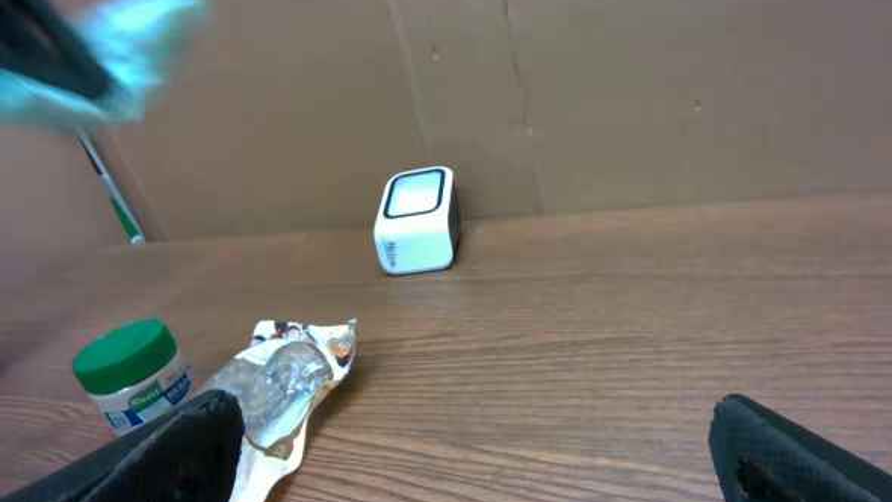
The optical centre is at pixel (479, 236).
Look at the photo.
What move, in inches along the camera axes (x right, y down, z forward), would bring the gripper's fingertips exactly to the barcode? (-11.0, 4.3, 11.1)
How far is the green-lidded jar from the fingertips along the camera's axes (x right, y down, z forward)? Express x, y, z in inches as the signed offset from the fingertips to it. (-10.3, 2.7, 10.7)
